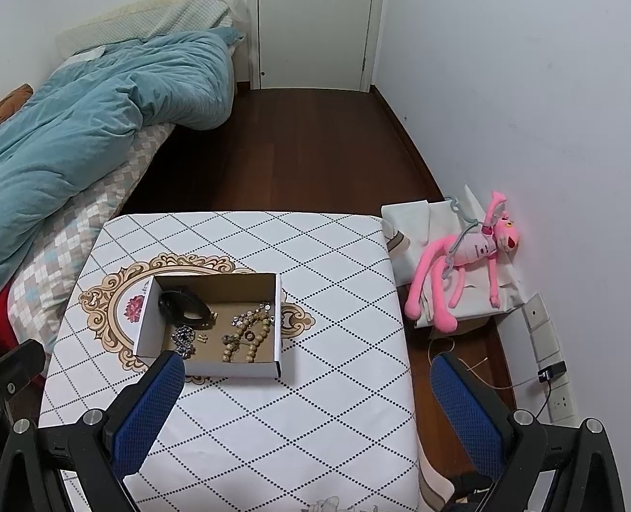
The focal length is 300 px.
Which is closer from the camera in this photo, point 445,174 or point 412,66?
point 445,174

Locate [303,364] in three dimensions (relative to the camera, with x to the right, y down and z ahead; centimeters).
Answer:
(-1.5, 14.4, 37.4)

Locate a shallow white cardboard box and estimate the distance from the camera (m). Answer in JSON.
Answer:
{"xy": [232, 367], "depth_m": 0.311}

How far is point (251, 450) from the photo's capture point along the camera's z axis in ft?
0.97

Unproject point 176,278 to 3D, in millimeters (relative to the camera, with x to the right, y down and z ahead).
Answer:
(-188, 30, 370)

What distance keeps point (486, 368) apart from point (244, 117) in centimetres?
182.9

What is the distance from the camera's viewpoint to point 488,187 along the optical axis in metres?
0.85

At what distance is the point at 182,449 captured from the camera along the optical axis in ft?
0.93

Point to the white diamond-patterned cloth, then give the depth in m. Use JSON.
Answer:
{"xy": [289, 422], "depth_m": 0.324}

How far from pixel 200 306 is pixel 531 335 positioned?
0.81m

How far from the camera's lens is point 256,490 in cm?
26.5

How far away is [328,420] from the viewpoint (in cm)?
32.8

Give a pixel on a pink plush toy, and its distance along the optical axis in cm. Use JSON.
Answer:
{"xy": [467, 255], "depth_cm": 77.0}

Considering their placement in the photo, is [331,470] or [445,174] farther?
[445,174]

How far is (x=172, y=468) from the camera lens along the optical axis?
10.47 inches

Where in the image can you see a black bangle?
(186,307)

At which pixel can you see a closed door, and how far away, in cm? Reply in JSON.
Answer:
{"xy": [314, 14], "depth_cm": 156.4}

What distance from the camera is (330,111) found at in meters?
1.81

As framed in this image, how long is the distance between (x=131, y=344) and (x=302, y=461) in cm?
29.2

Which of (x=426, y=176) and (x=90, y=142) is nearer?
(x=90, y=142)

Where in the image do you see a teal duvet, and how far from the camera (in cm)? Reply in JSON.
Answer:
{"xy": [68, 134], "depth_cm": 43.9}

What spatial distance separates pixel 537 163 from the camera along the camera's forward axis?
59.5 centimetres

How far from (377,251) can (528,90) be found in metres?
0.67
